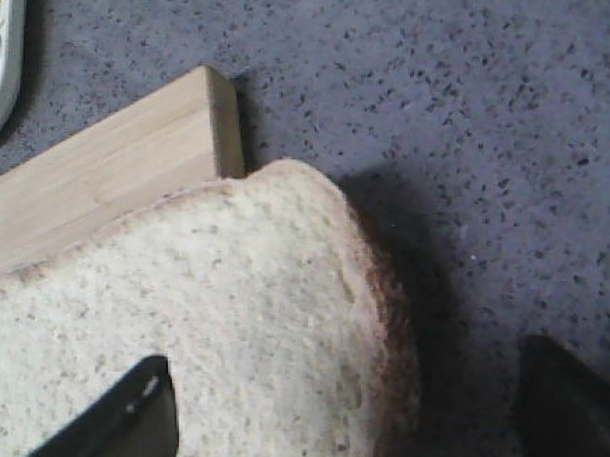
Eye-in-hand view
The camera sees point [56, 38] at a depth of 334 mm.
Seen from the camera, of point [343, 315] and point [433, 194] the further one is point [433, 194].
The scene depth at point [39, 414] is 198 mm.
Point [452, 218] appears at a camera distance of 188 mm.
In this image, the depth of point [206, 154] is roughly 225 mm.
